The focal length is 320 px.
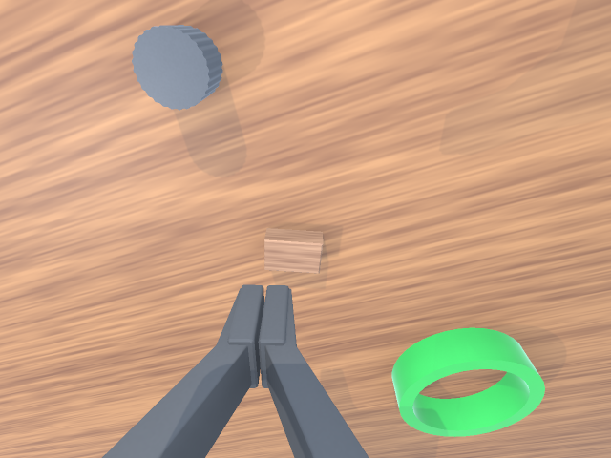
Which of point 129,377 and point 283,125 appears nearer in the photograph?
point 283,125

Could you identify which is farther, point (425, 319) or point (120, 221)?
point (425, 319)

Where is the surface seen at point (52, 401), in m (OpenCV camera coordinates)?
(-0.213, 0.145, 0.270)

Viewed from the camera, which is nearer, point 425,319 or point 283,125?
point 283,125

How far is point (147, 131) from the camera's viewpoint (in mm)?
145

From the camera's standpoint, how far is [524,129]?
14.2 cm

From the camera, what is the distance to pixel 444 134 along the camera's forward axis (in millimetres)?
144

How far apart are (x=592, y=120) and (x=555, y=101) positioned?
0.069 ft

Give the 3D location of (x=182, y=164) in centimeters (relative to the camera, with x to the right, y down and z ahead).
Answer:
(-5.9, -3.1, 15.4)

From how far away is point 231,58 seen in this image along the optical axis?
129 mm

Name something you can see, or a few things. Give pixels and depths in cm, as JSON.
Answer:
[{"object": "cap", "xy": [177, 65], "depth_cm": 11.2}, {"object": "block", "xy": [293, 250], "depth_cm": 16.5}]

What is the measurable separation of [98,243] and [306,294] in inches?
4.84

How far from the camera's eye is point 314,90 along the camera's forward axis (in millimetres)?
135

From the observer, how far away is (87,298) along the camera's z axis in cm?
20.4

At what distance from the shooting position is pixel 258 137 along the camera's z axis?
5.76 inches

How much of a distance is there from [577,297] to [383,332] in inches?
4.69

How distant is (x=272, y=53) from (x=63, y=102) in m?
0.094

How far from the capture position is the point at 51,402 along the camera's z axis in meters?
0.271
